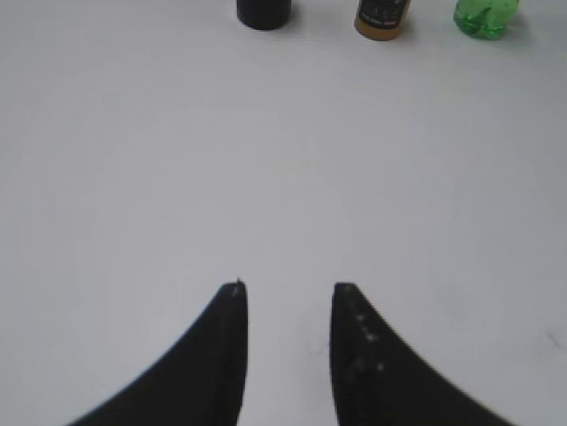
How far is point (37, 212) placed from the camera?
0.392 meters

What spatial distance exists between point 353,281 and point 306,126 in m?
0.162

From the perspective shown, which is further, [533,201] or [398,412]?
[533,201]

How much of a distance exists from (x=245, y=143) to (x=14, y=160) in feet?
0.651

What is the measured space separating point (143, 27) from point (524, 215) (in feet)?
1.401

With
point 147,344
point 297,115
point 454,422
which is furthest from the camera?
point 297,115

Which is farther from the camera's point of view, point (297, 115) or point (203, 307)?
point (297, 115)

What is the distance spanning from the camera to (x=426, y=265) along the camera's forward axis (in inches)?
14.97

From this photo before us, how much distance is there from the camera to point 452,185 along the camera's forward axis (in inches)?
16.76

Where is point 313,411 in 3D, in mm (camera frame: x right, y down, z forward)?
(19, 126, 319)

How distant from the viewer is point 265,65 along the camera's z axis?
505 mm

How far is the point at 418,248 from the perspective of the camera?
1.275 ft

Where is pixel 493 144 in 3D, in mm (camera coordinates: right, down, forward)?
(194, -64, 454)

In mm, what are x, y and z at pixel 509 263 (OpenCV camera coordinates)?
(175, 39, 384)

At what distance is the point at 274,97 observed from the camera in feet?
1.570

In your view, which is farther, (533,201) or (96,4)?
(96,4)

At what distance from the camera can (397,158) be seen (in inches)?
17.32

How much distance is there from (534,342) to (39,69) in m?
0.499

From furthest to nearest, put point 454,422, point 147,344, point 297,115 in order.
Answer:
point 297,115 → point 147,344 → point 454,422

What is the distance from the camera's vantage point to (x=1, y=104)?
457mm

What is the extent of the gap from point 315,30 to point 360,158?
0.189 metres

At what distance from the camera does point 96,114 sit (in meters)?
0.455

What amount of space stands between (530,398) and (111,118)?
1.324ft
